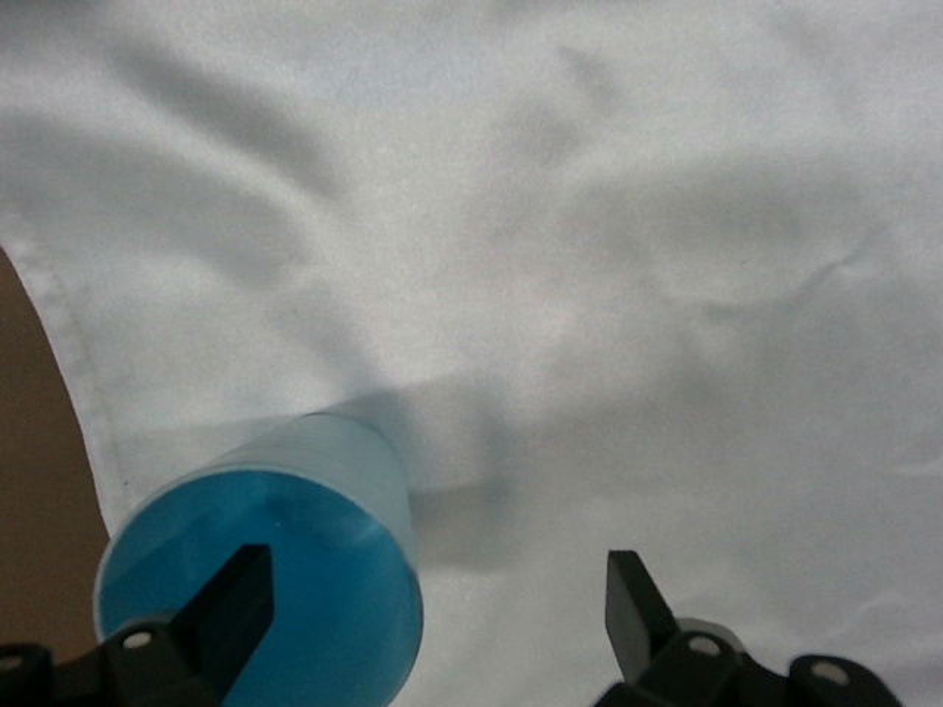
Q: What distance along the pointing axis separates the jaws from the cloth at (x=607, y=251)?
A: around 4.5 centimeters
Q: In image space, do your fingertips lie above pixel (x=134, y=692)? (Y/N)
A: Y
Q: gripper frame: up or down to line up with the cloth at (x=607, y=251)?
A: up
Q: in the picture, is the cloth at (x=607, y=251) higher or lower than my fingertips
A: higher
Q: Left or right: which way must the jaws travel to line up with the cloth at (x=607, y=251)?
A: right
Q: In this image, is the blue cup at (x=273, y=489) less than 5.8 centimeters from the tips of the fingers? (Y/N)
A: N
